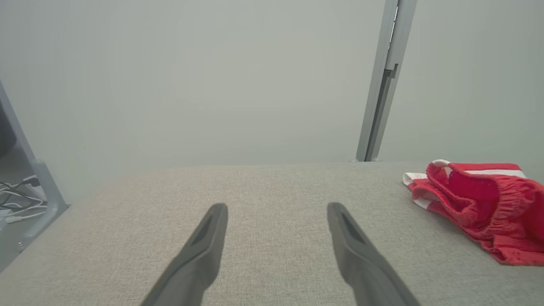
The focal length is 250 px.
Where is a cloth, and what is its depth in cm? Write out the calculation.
Pixel: (502, 207)
Edges: (484, 249), (532, 180)
Apparent size = sqrt((532 - 484)**2 + (249 - 180)**2) = 84 px
Real size ~ 7.6 cm
Depth = focal length * real size / apparent size = 250 * 7.6 / 84 = 22.6 cm
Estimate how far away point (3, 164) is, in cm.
112.1
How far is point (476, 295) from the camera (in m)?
0.20
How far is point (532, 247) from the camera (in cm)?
22.3
